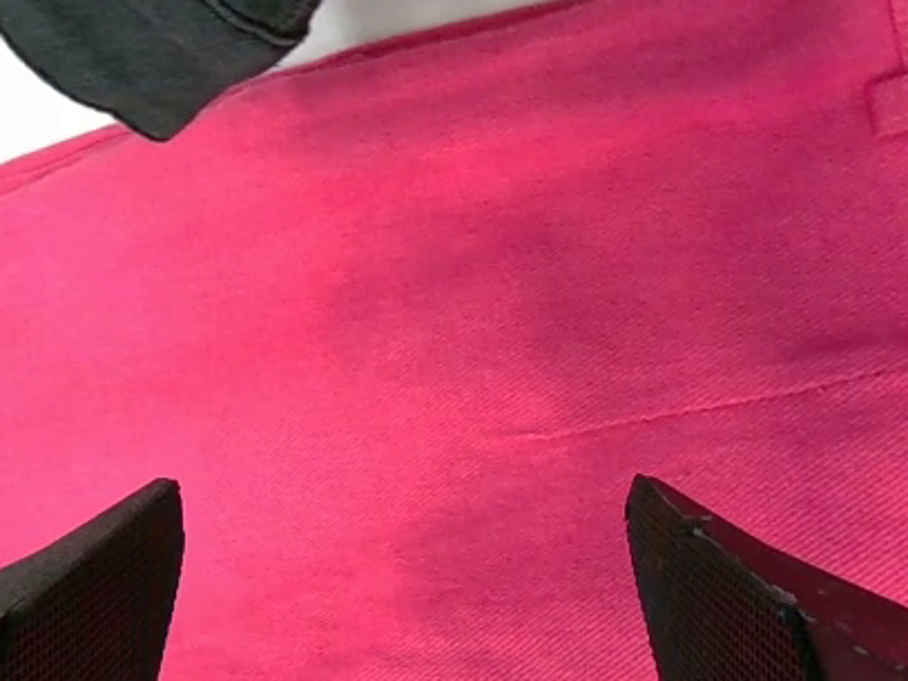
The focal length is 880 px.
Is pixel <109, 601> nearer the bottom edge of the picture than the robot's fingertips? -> yes
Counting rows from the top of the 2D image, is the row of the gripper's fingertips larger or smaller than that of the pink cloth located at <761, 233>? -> larger
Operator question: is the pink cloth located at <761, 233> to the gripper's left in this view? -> no
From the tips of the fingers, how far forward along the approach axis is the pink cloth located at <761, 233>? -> 75 mm
